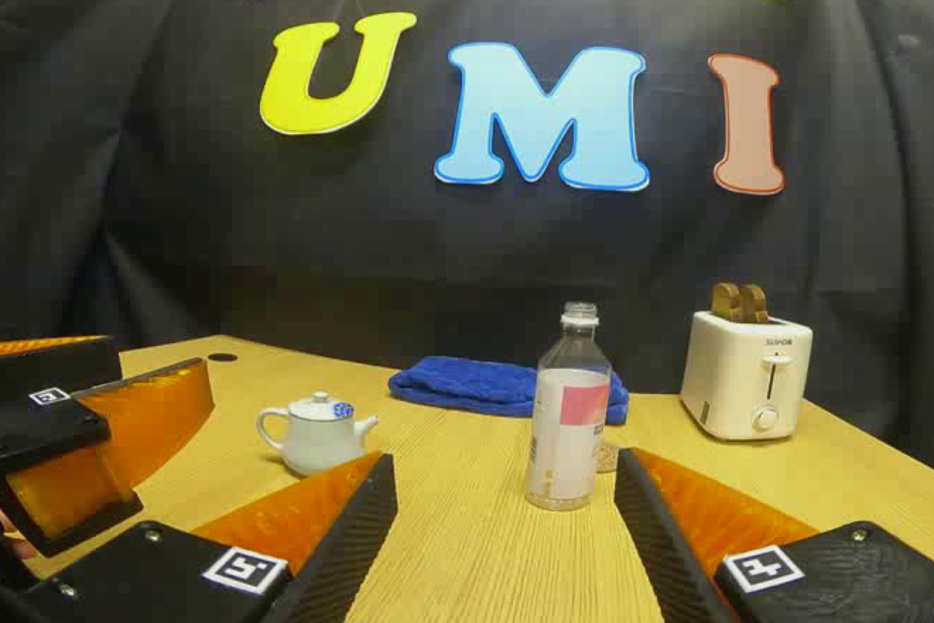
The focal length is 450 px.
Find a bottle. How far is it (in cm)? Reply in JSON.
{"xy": [575, 369], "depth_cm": 31.7}
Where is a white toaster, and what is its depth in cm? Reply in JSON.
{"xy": [745, 358], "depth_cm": 45.3}
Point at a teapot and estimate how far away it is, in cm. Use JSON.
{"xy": [324, 440], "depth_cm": 32.2}
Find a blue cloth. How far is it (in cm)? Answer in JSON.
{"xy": [455, 383], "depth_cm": 59.3}
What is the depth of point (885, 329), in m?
0.636
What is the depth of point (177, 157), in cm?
69.6
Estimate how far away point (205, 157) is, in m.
0.728
